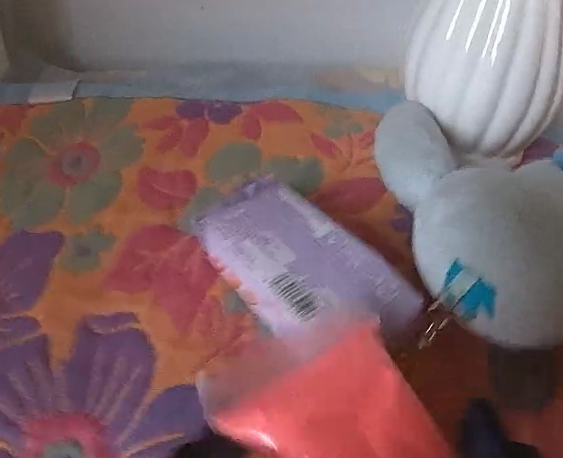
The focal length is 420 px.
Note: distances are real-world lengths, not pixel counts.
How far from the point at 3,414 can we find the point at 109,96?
20.2 centimetres

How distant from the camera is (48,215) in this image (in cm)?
18.7

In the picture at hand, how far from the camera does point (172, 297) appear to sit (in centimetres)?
15.1

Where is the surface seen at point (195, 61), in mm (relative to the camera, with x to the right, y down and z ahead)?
(-72, -135, 312)

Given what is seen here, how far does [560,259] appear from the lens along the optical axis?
0.312 feet

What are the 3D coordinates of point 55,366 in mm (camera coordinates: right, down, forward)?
(-85, 45, 131)

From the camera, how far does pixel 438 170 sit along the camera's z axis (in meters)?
0.14

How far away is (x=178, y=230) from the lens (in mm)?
175

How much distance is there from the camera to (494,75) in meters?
0.16

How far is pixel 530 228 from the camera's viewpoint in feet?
0.32

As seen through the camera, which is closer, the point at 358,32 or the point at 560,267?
the point at 560,267

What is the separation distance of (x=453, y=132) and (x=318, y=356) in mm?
147

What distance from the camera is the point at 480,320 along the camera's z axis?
0.10 m

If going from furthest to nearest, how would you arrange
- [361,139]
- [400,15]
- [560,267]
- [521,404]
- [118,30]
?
[118,30] → [400,15] → [361,139] → [521,404] → [560,267]

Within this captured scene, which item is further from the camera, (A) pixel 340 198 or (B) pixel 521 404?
(A) pixel 340 198

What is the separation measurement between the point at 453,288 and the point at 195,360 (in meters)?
0.09

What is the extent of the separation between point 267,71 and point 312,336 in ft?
0.76

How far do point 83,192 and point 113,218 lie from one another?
0.03 m

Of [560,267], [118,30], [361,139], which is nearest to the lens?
[560,267]

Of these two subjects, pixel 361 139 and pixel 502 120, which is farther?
pixel 361 139

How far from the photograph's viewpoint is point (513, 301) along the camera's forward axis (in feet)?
0.31

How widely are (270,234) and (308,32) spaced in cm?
21.0

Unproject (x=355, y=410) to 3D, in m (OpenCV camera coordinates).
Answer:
(0.016, 0.042, 0.089)
